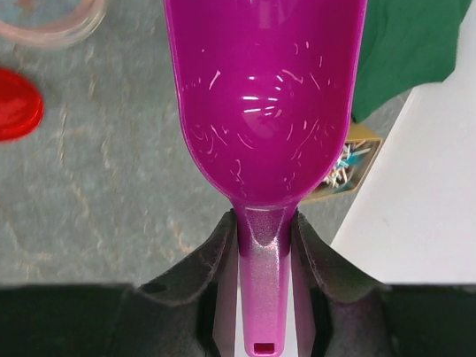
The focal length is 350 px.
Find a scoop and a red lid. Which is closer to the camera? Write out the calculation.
Scoop: at (265, 33), depth: about 10.3 cm
Red lid: at (16, 101), depth: about 28.3 cm
Compare the depths: 10.3 < 28.3
Closer: scoop
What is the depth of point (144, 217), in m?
0.451
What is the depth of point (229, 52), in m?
0.106
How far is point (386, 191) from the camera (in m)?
0.727
